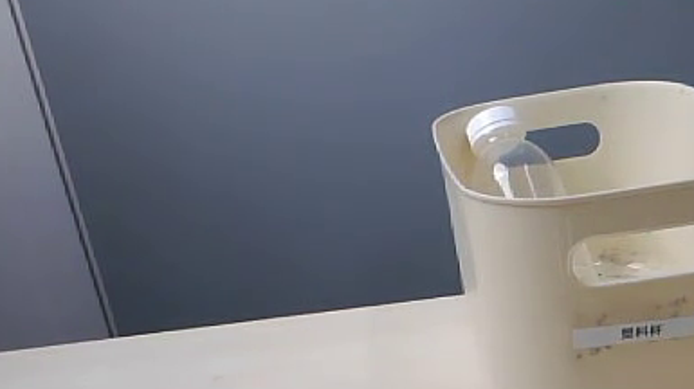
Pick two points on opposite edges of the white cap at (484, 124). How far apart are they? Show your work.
True span ~ 3.7 cm
Opposite edges: (466, 133), (514, 111)
Span in pixels = sqrt((514 - 466)**2 + (133 - 111)**2) = 53 px
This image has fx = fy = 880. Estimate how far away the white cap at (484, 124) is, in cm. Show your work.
Distance from the camera = focal length * true span / span in pixels = 880 * 3.7 / 53 = 61.4 cm
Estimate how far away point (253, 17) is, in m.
0.964
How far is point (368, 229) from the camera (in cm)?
105.3
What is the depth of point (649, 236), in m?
0.689
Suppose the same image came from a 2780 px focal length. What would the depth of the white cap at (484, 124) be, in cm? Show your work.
Distance from the camera = focal length * true span / span in pixels = 2780 * 3.7 / 53 = 194.1 cm
